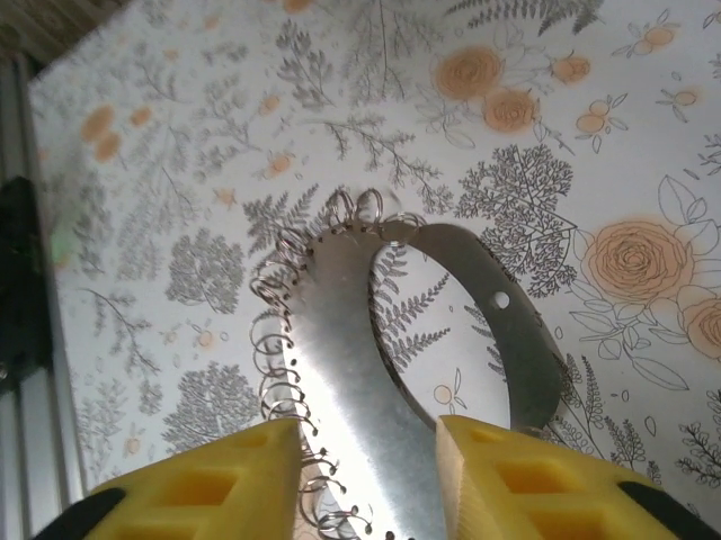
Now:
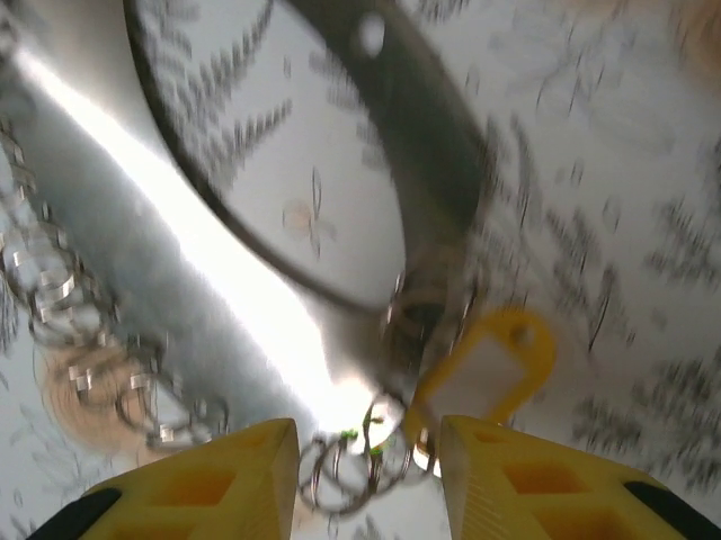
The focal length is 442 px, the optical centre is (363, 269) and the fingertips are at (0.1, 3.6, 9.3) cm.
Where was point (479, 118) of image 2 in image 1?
[562, 354]
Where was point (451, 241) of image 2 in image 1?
[540, 424]
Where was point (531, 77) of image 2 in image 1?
[594, 335]
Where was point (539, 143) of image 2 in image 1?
[599, 374]
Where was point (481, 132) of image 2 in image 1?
[563, 362]
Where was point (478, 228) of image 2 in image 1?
[558, 420]
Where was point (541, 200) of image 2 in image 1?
[601, 409]
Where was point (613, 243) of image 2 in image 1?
[653, 445]
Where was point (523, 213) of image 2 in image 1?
[589, 415]
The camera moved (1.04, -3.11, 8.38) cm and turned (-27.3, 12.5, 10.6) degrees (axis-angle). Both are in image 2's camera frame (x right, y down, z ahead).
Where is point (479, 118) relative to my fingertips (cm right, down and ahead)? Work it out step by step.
Same point in image 1: (562, 354)
Lens distortion: small, but the point shifts too little to triangulate reliably
Estimated depth ≈ 11.1 cm
Right of the camera = (x - centre x) × depth / focal length = (479 - 363) × 11.1 / 442 = 2.9 cm
Down from the camera = (y - centre y) × depth / focal length = (118 - 269) × 11.1 / 442 = -3.8 cm
From the fingertips = (right, down, depth) - fingertips = (2.9, -3.8, 11.1) - (0.1, 3.6, 9.3) = (2.8, -7.4, 1.8) cm
Between the fingers? no
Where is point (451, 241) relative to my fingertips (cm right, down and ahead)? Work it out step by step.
Same point in image 1: (540, 424)
Lens distortion: small
Corrected for the turn = (540, 424) rotated by (27.3, -12.5, -10.6) degrees = (435, 182)
Shift in y = 182 - 241 = -59 px
Pixels from centre = 182 - 269 = -87 px
Depth = (focal length × move down - pixels from centre × move ahead) / shift = (442 × (-3.11) - (-87) × 8.38) / (-59) = (-1374.62 - (-729.06)) / (-59) = -645.56 / (-59) = 10.9 cm
Right of the camera = (x - centre x) × depth / focal length = (451 - 363) × 10.9 / 442 = 2.2 cm
Down from the camera = (y - centre y) × depth / focal length = (241 - 269) × 10.9 / 442 = -0.7 cm
From the fingertips = (right, down, depth) - fingertips = (2.2, -0.7, 10.9) - (0.1, 3.6, 9.3) = (2.1, -4.3, 1.6) cm
Between the fingers? no
